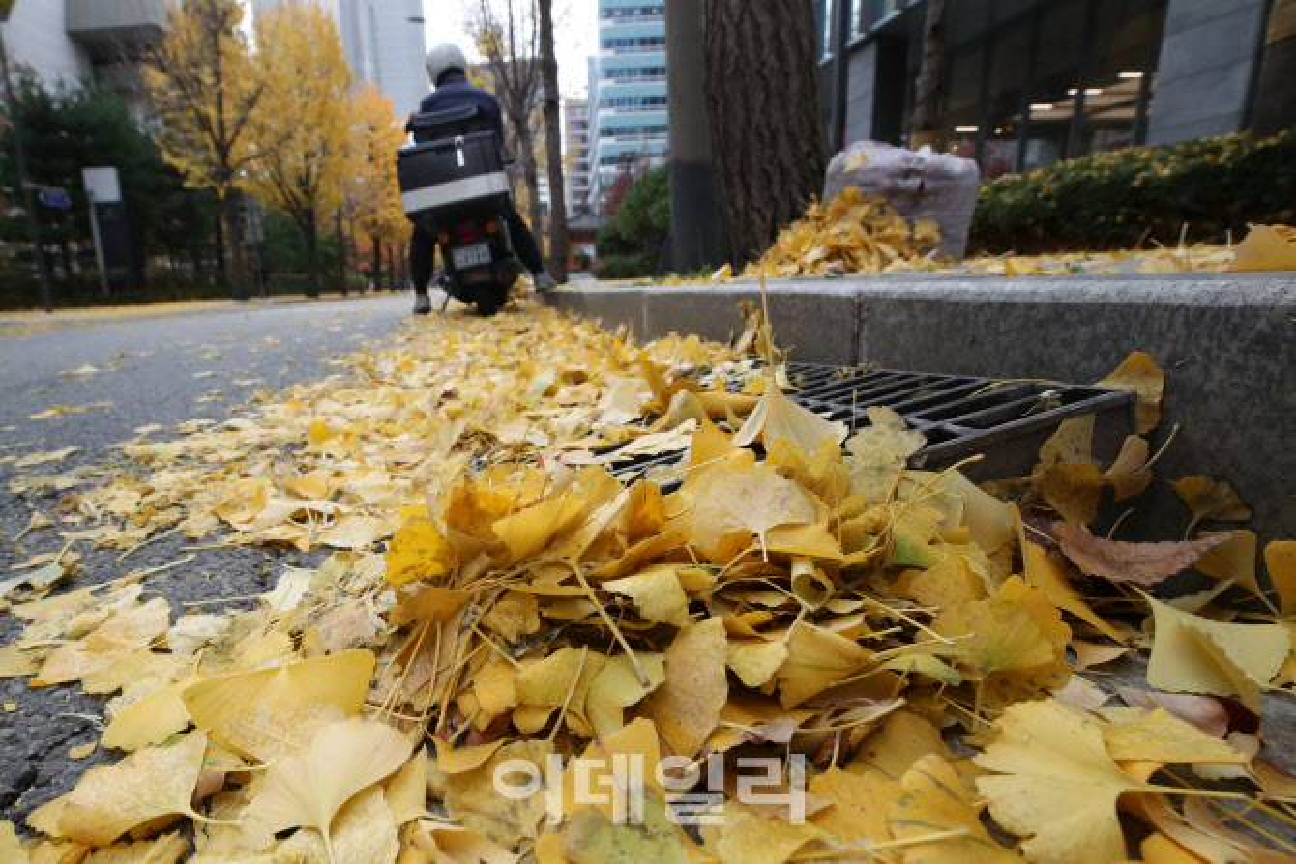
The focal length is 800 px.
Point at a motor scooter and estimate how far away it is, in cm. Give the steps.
Position in the image: (461, 203)
Endpoints: (438, 111), (492, 314)
Size in the image = √((492 − 438)² + (314 − 111)²) = 210 px
True size ≈ 112.7 cm
Depth = focal length × true size ÷ size in the image = 800 × 112.7 ÷ 210 = 429.3 cm
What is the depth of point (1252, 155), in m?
4.45
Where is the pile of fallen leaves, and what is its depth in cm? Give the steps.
Position in the image: (848, 240)
Endpoints: (747, 265), (939, 230)
Size in the image = √((939 − 747)² + (265 − 230)²) = 195 px
True size ≈ 69.7 cm
Depth = focal length × true size ÷ size in the image = 800 × 69.7 ÷ 195 = 285.9 cm
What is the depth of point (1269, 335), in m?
1.22
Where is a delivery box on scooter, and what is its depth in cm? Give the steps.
Position in the image: (451, 169)
Endpoints: (420, 115), (474, 213)
Size in the image = √((474 − 420)² + (213 − 115)²) = 112 px
True size ≈ 58.9 cm
Depth = focal length × true size ÷ size in the image = 800 × 58.9 ÷ 112 = 420.7 cm
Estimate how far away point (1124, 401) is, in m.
1.31
